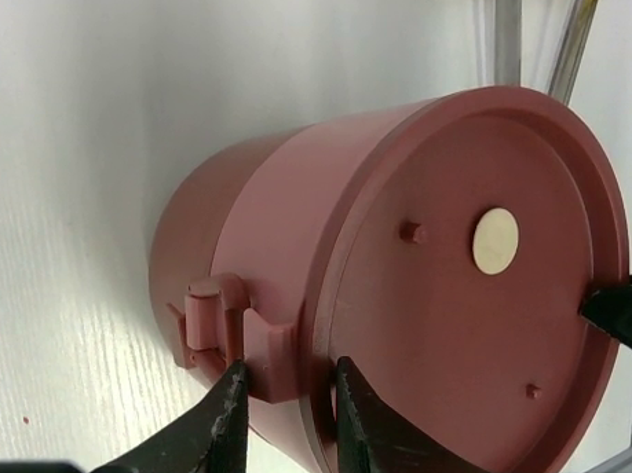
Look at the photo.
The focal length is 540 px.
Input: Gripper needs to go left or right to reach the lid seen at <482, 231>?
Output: Right.
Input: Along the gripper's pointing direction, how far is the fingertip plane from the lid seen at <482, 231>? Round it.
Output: 4 centimeters.
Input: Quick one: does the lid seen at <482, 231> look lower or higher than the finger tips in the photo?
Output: Higher.
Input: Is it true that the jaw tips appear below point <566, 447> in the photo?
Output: No.
